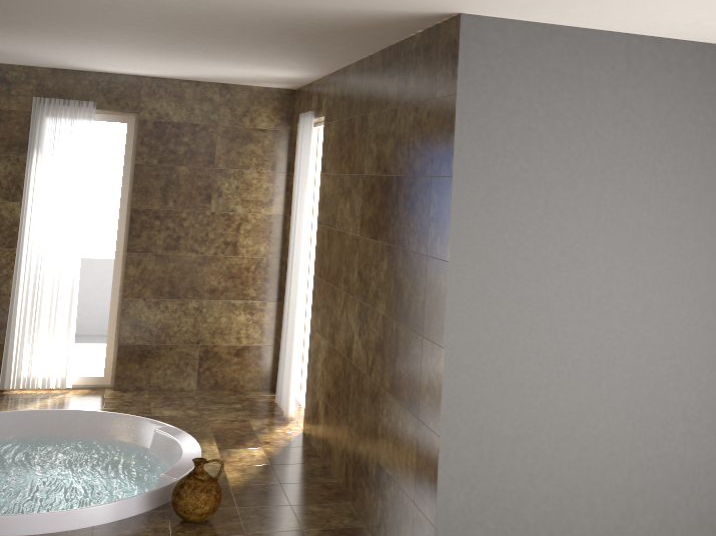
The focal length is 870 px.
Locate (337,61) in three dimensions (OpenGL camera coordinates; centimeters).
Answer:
(-13, 130, -539)

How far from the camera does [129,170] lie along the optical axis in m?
7.12

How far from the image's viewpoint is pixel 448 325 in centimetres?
375

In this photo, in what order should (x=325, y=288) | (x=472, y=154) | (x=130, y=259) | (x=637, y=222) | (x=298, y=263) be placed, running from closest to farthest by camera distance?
1. (x=472, y=154)
2. (x=637, y=222)
3. (x=325, y=288)
4. (x=298, y=263)
5. (x=130, y=259)

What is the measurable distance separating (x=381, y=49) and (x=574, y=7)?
1619mm

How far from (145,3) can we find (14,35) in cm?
170

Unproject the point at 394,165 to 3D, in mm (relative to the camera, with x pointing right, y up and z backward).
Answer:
(187, 530, -4500)

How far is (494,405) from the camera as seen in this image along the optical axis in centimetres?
384

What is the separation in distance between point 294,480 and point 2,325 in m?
2.91

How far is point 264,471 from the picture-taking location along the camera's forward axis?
5.52 metres

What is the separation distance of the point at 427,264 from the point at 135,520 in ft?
5.93

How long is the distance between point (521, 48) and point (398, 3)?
0.61 m

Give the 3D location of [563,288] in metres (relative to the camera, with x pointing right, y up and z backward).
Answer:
(0.90, -0.08, -3.87)

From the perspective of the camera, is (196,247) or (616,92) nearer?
(616,92)

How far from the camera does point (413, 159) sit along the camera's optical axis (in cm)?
420

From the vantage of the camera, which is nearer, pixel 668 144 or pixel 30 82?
pixel 668 144

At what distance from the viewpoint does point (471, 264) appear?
12.3 ft

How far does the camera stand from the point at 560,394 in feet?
12.9

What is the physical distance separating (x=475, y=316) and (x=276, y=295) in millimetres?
3851

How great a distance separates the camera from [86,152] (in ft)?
22.6

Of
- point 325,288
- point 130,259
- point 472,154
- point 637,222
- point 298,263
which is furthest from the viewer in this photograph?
point 130,259

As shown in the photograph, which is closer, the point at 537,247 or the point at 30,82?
the point at 537,247

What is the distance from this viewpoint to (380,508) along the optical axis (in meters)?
4.57
